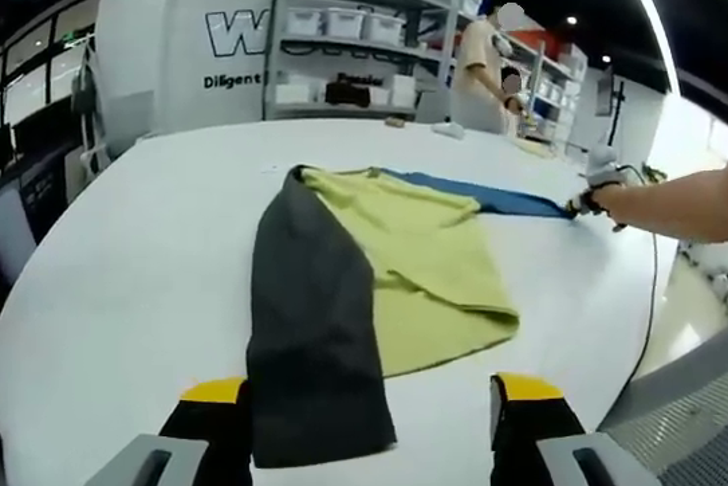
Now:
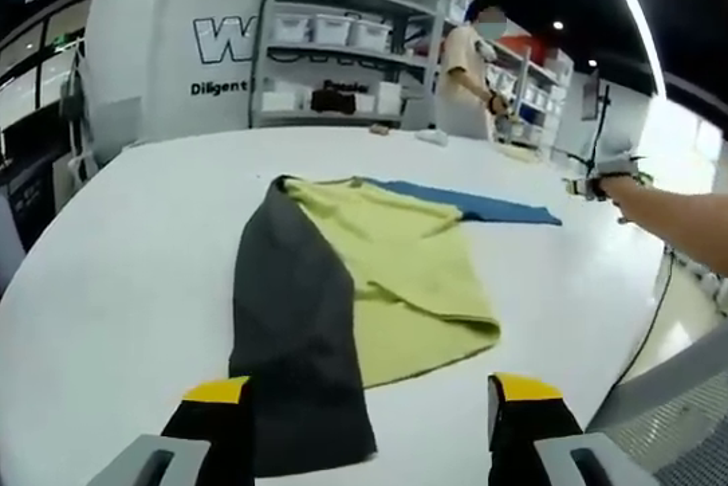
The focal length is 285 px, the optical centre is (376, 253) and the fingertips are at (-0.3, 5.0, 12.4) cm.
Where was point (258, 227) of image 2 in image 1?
[275, 216]
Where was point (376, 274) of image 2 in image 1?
[395, 263]
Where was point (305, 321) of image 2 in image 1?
[323, 310]
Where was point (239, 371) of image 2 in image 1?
[255, 360]
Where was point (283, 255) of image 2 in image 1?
[301, 244]
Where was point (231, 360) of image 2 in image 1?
[248, 349]
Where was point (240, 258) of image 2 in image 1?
[258, 248]
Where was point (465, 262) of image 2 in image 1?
[484, 253]
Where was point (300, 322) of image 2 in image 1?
[319, 311]
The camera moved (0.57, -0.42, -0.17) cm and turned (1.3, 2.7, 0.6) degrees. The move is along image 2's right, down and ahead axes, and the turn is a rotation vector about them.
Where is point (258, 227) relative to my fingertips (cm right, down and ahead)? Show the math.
In image 1: (275, 216)
Lens distortion: small
With the camera's turn undone = (275, 216) rotated by (-1.3, -2.7, -0.6) degrees = (260, 223)
Disparity in y = 223 - 227 = -4 px, too small to triangulate
Depth by eye ≈ 32.1 cm
Right of the camera ≈ -14.2 cm
Down from the camera ≈ -3.1 cm
From the fingertips = (right, down, depth) - fingertips = (-14.2, -3.1, 32.1) - (-0.3, 5.0, 12.4) = (-13.9, -8.1, 19.7) cm
Between the fingers? no
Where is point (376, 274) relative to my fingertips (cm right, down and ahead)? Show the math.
In image 1: (395, 263)
Lens distortion: small
With the camera's turn undone = (395, 263) rotated by (-1.3, -2.7, -0.6) degrees = (382, 269)
Disparity in x = 382 - 376 = 6 px, too small to triangulate
Depth by eye ≈ 28.8 cm
Right of the camera = (x - centre x) · depth / focal length = (376 - 376) · 28.8 / 285 = 0.0 cm
Down from the camera = (y - centre y) · depth / focal length = (274 - 253) · 28.8 / 285 = 2.1 cm
From the fingertips = (right, down, depth) - fingertips = (0.0, 2.1, 28.8) - (-0.3, 5.0, 12.4) = (0.3, -2.9, 16.4) cm
Between the fingers? no
